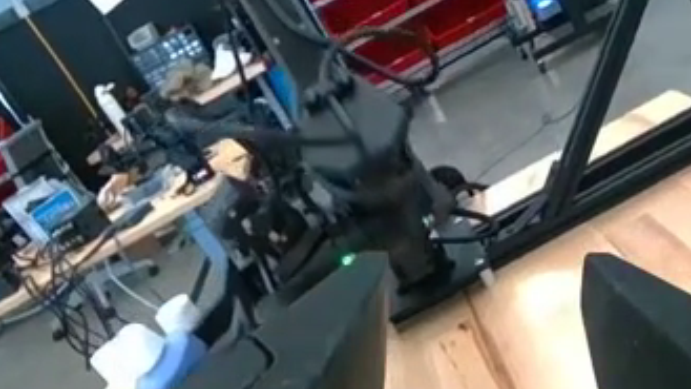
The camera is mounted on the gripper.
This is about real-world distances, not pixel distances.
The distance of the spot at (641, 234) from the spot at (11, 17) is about 4677 millimeters.
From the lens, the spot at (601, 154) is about 723 millimeters away.
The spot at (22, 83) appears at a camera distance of 4528 millimeters.
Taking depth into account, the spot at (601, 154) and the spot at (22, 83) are 4499 millimeters apart.
